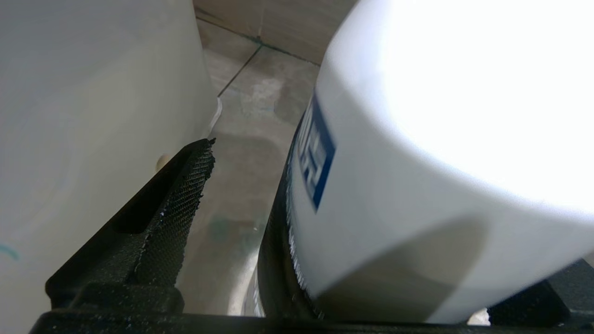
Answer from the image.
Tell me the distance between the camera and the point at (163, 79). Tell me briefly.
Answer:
It's roughly 22.4 centimetres from the lens.
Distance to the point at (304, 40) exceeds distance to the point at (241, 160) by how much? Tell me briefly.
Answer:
Something like 11.0 centimetres.
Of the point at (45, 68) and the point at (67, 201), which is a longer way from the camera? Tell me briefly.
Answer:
The point at (67, 201) sits farther back.
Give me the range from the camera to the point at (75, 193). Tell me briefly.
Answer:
Maybe 17.9 centimetres.
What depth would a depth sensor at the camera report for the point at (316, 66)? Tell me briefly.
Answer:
About 46.3 centimetres.
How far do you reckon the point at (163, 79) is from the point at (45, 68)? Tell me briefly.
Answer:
The distance is about 9.2 centimetres.
